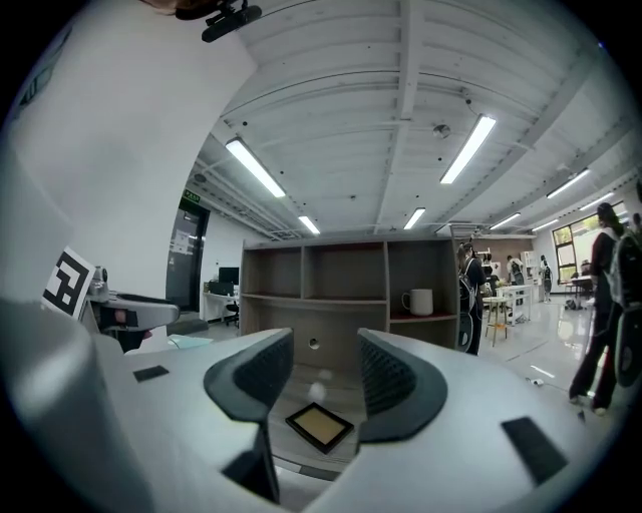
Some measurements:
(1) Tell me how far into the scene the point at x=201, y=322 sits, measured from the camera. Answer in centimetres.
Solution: 234.5 centimetres
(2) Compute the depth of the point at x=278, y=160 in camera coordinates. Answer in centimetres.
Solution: 209.1 centimetres
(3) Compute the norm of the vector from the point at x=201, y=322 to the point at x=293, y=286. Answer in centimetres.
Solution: 299.6 centimetres
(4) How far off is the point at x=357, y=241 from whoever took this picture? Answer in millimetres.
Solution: 535 millimetres
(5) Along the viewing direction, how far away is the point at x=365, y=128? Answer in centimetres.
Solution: 151.1 centimetres
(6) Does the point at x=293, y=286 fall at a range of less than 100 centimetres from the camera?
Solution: yep
